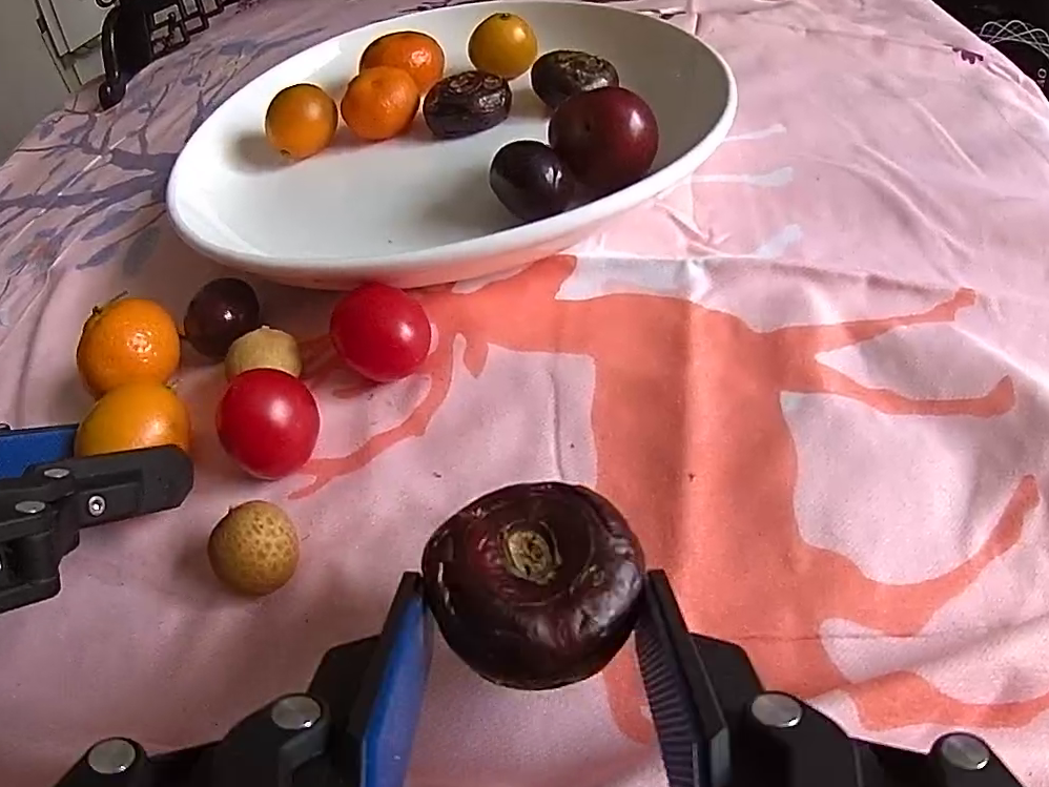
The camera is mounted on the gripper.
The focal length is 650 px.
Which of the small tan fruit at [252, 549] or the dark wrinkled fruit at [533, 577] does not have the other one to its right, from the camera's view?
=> The dark wrinkled fruit.
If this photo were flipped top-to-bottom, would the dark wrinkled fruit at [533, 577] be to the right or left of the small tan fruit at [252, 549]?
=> Right.
